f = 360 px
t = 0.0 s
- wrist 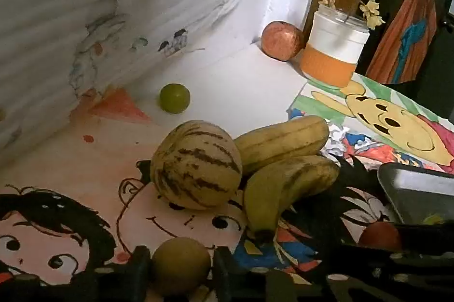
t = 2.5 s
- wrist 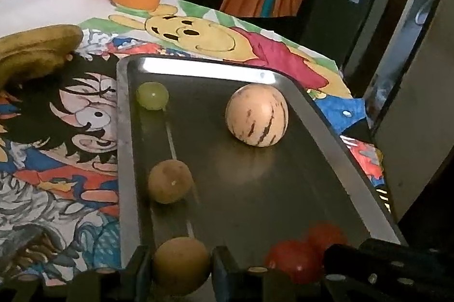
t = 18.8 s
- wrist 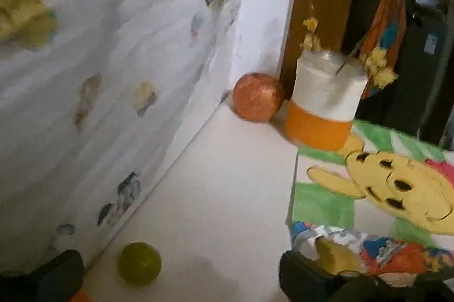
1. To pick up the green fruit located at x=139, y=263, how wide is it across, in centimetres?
About 2.7 centimetres.
